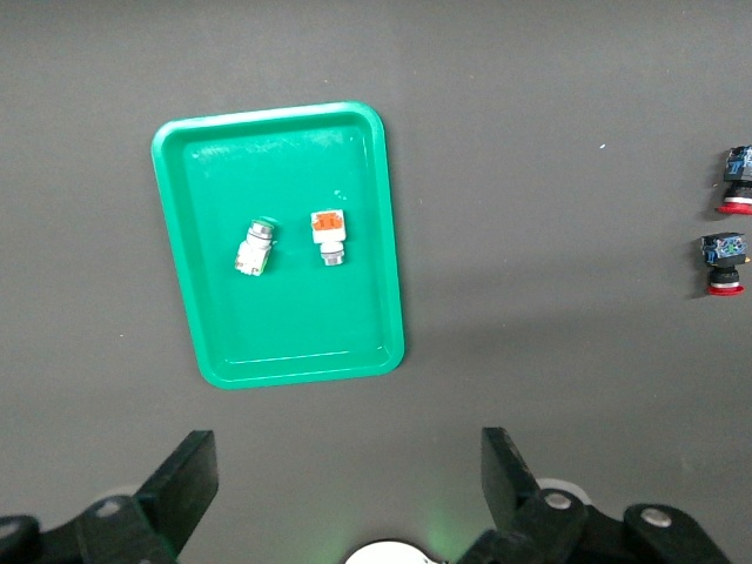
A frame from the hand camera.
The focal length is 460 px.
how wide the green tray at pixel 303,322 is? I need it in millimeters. Probably around 262 mm.
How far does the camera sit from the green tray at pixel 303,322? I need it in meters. The depth is 0.594 m.
